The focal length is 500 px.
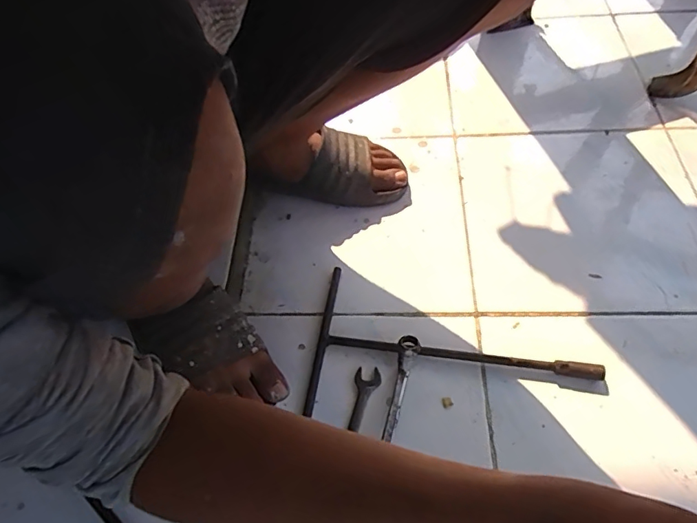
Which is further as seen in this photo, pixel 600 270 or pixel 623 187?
pixel 623 187

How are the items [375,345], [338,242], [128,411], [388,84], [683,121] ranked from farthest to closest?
[683,121] > [338,242] > [375,345] > [388,84] > [128,411]

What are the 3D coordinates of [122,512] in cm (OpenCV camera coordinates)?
(-20.3, 22.5, 44.4)

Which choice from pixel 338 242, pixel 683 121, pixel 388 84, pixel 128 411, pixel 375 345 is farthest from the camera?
pixel 683 121

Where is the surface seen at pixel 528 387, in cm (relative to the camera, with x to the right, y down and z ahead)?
(19.1, 13.4, 52.5)

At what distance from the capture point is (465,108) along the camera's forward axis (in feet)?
2.55

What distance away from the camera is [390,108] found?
2.666 feet

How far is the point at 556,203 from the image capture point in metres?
0.65

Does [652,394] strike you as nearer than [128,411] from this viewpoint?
No

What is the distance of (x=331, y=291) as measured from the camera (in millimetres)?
604

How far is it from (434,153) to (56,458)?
0.61 m

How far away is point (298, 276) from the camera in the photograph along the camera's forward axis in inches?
24.70

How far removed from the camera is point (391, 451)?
0.26m

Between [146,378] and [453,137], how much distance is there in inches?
23.22

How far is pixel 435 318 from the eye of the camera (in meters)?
0.58

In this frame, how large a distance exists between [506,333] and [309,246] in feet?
0.88

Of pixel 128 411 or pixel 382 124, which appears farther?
pixel 382 124

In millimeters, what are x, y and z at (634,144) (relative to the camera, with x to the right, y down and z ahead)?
(407, -166, 705)

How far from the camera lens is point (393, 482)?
0.25 meters

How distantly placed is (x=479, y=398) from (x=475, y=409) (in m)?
0.01

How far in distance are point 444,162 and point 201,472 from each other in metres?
0.56

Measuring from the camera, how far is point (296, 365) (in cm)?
55.7

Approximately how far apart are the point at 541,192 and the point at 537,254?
10.0cm
